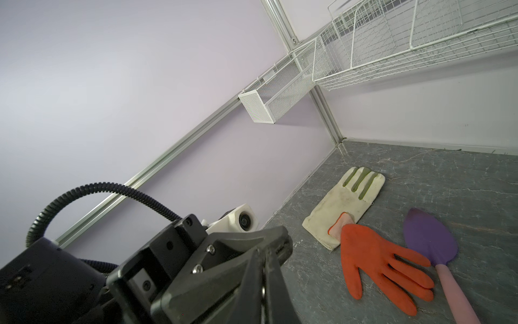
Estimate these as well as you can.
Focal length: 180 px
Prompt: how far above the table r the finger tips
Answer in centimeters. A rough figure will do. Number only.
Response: 35

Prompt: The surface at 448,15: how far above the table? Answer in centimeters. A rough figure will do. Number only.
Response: 29

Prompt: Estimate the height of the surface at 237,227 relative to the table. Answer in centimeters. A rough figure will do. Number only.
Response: 30

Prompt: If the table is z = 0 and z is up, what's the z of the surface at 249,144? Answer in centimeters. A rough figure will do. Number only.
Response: 24

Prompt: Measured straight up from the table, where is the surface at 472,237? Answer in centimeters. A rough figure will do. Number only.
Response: 0

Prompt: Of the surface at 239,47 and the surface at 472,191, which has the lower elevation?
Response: surface at 472,191

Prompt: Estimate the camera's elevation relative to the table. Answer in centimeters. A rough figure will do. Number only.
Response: 42

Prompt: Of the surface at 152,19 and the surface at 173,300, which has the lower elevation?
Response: surface at 173,300

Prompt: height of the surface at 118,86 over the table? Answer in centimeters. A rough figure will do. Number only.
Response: 59

